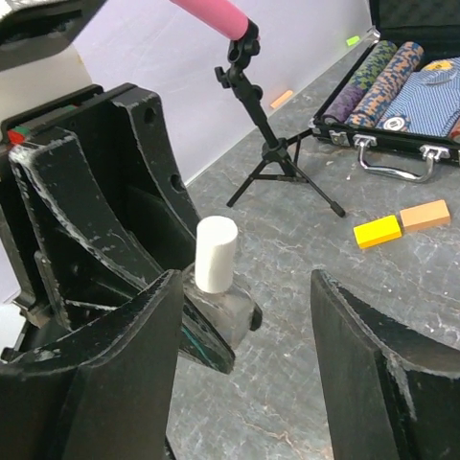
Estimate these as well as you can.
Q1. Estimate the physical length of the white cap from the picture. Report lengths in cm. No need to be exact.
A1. I'd say 3 cm.

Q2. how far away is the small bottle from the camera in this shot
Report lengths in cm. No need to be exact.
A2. Approximately 17 cm.

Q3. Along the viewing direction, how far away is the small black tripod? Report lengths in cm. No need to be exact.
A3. Approximately 47 cm.

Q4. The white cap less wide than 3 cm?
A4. Yes.

